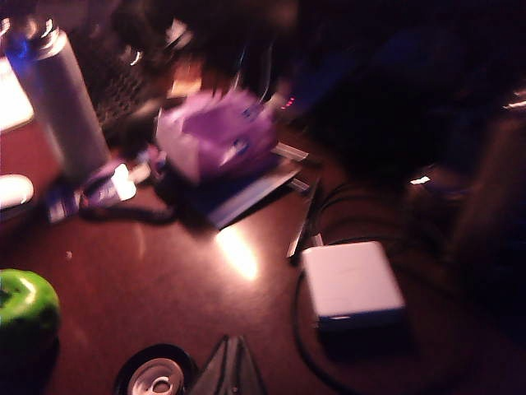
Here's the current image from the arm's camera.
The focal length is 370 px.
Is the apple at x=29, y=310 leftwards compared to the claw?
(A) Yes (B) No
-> A
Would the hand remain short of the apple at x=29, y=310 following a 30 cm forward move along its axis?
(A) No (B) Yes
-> A
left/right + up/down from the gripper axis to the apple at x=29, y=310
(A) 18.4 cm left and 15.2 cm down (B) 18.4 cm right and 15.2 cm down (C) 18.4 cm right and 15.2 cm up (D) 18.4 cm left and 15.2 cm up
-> A
